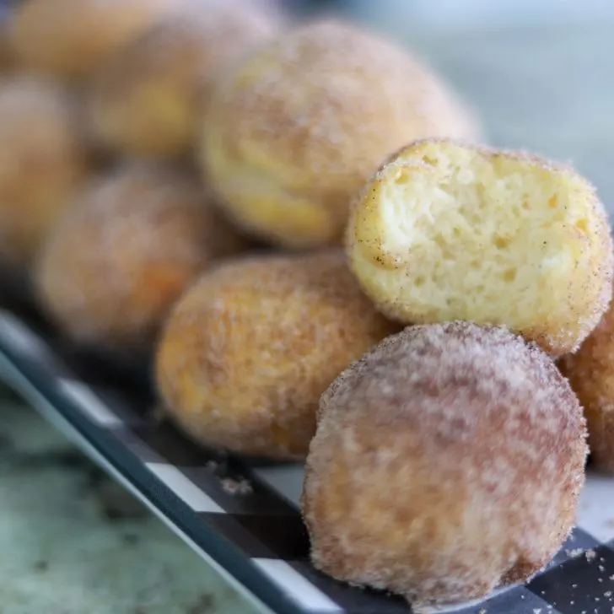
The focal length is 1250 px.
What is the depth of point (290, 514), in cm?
18.0
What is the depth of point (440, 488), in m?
0.153
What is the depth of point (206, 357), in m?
0.189
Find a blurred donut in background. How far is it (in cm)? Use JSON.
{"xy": [318, 126], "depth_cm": 20.1}
